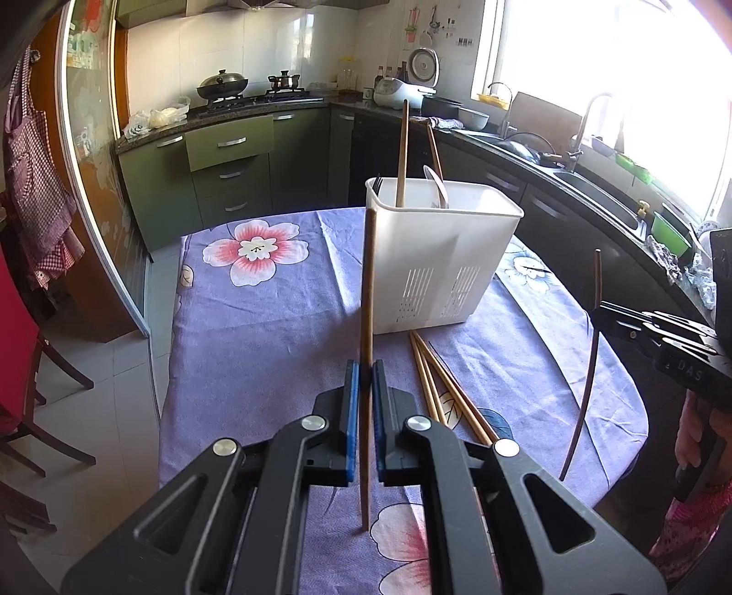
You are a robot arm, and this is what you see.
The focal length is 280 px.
The point at (532,424) lies at roughly 240 millimeters from the camera.
The camera sees the point at (151,172) at a depth of 1063 millimeters.
The Euclidean distance from the point at (179,139) to the point at (155,324) measures 952 millimeters.
A straight line from the point at (505,305) to the point at (255,152) would be 1454 millimeters long.
Of the point at (155,324) and the point at (411,476), the more remote from the camera is the point at (155,324).
The distance from the camera to the point at (255,152) is 1290 millimeters.
